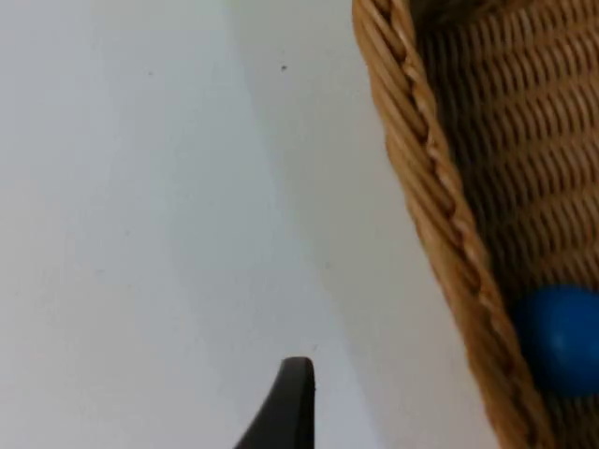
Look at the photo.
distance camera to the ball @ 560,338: 20.4 cm
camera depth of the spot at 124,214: 21.6 cm
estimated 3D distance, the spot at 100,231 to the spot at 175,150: 4.1 cm
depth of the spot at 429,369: 23.5 cm
